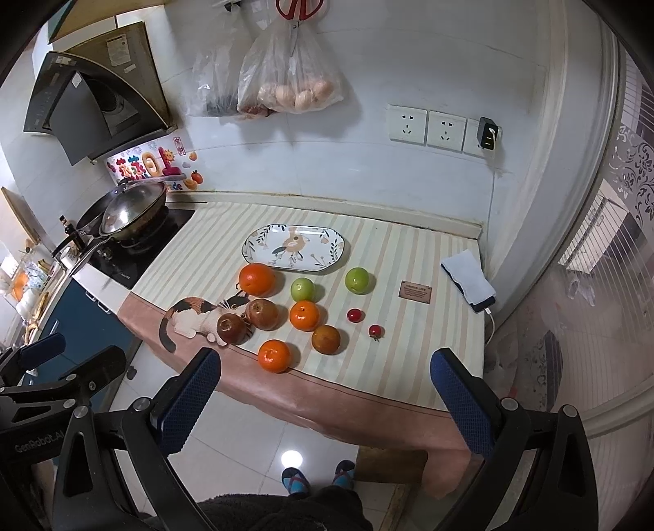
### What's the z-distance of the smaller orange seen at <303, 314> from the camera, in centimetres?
49.2

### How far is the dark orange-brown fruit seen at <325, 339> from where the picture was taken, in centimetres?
45.0

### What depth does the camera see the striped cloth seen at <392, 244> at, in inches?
25.7

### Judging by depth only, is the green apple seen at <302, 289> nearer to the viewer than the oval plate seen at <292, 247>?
Yes.

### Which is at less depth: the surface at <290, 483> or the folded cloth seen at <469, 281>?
folded cloth seen at <469, 281>

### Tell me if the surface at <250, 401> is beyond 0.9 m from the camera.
No.

